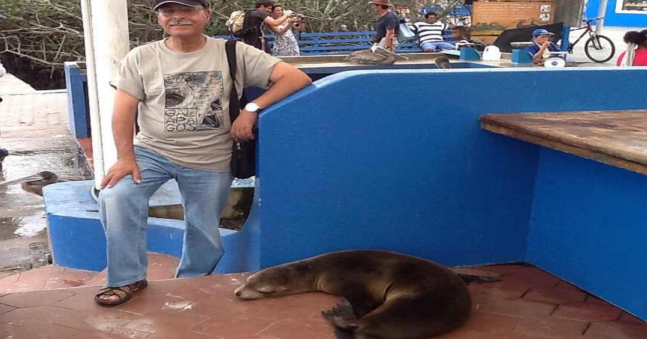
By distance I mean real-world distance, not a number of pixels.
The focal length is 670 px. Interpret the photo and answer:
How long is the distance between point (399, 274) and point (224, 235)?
1359 mm

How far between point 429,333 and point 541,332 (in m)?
0.57

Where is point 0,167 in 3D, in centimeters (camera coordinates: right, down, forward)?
(-386, -3, 802)

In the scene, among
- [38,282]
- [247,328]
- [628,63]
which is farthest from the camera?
[628,63]

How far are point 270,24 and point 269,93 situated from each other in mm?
6416

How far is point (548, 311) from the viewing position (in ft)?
11.2

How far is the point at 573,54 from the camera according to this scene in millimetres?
16622

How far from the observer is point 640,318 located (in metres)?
3.36

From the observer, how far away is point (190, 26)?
130 inches

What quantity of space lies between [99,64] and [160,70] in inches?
68.0

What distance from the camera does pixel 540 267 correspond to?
400cm

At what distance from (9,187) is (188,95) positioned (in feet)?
15.9

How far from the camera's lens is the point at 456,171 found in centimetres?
380

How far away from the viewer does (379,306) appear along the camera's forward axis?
3.32 meters

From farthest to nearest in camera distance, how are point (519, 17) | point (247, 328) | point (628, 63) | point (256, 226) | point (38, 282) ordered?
1. point (519, 17)
2. point (628, 63)
3. point (38, 282)
4. point (256, 226)
5. point (247, 328)

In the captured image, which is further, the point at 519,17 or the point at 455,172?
the point at 519,17

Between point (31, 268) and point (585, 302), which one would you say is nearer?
point (585, 302)

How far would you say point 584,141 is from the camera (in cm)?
311

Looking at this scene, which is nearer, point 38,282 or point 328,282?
point 328,282

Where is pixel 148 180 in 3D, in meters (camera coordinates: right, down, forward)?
(-0.88, 0.06, 3.40)

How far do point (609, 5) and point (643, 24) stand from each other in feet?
5.57

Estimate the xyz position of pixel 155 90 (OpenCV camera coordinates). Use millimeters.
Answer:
(-835, -394, 3346)

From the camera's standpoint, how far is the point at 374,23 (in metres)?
15.8
